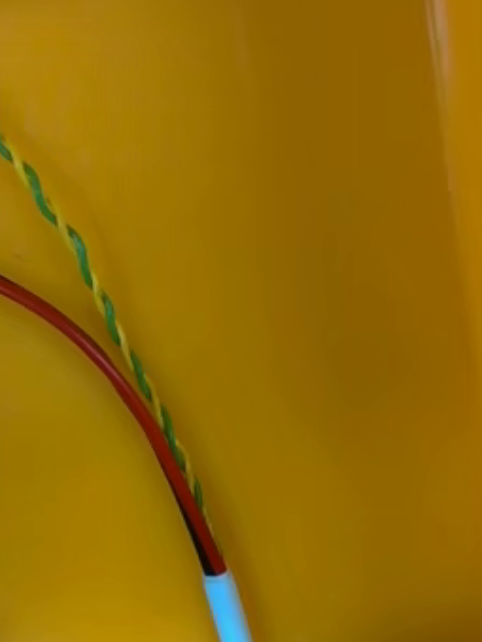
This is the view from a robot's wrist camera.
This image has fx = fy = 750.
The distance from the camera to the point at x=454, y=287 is 11.3 cm.
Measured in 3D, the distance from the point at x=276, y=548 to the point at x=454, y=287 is 5.0 cm.
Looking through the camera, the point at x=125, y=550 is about 11.8 cm away.
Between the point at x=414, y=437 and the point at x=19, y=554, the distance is 6.6 cm.
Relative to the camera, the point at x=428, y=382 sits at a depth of 11.5 cm.
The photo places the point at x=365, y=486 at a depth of 11.7 cm.
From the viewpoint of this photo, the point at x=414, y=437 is 11.6 cm away.
